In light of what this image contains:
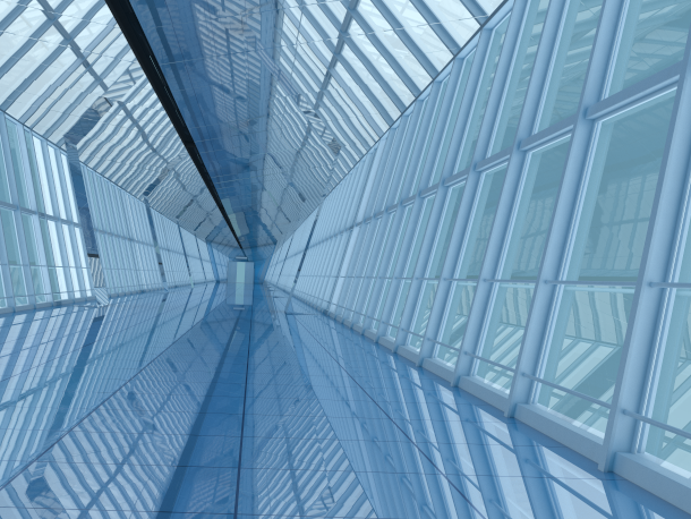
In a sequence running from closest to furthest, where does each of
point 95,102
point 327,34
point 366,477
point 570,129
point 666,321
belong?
1. point 366,477
2. point 570,129
3. point 327,34
4. point 95,102
5. point 666,321

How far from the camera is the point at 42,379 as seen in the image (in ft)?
28.7

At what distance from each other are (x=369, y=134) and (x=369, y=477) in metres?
19.7

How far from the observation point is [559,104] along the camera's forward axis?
27.4 meters

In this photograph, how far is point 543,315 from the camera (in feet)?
25.1

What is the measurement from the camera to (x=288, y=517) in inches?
168

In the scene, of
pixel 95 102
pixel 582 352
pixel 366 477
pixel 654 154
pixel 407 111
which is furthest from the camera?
pixel 654 154

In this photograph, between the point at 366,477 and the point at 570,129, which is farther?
the point at 570,129

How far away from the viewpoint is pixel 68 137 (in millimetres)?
25641

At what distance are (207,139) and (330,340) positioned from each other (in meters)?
6.73

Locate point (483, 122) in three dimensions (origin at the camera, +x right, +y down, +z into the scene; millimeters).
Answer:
(1662, -1606, 11688)

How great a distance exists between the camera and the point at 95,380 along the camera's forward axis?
348 inches

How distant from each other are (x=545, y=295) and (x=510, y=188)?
2235 millimetres

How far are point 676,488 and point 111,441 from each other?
294 cm

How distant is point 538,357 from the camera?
7.63 metres

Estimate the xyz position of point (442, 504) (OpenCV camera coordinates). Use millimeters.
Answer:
(404, 992, 4632)

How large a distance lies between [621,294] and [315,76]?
1447 centimetres

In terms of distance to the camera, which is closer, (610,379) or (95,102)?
(95,102)

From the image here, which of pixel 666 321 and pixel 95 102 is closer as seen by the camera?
pixel 95 102

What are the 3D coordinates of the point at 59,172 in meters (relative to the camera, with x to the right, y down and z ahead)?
(-7.53, -2.18, 25.44)

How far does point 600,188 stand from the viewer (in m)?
27.3

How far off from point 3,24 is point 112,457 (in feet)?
27.3

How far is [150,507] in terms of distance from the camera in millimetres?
4320
